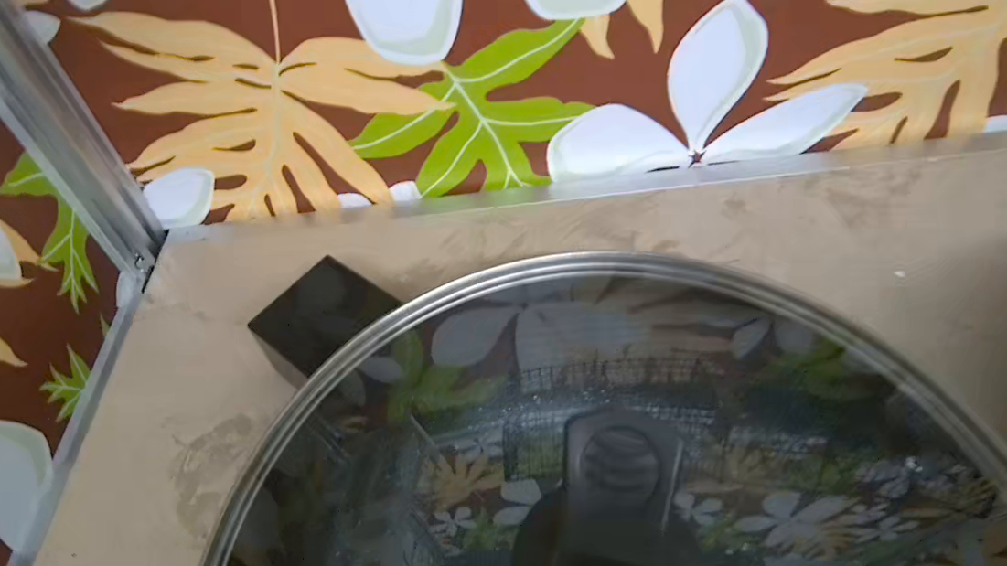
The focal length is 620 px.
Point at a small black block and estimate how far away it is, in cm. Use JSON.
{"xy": [320, 315], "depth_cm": 37.3}
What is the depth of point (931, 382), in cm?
23.9
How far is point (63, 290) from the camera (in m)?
0.474
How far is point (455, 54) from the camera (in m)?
0.430
